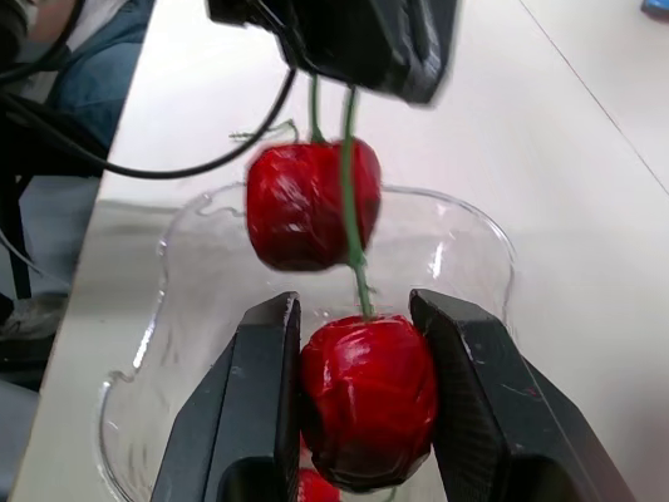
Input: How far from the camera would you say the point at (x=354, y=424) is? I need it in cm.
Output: 6.9 cm.
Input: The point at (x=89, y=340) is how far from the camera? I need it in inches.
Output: 10.7 in.
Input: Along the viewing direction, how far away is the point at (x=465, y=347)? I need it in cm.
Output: 7.3 cm.
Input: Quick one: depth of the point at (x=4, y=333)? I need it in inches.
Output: 38.9 in.
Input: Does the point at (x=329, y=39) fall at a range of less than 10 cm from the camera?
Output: Yes.
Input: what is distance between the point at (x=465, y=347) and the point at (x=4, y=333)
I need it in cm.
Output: 116.6 cm.
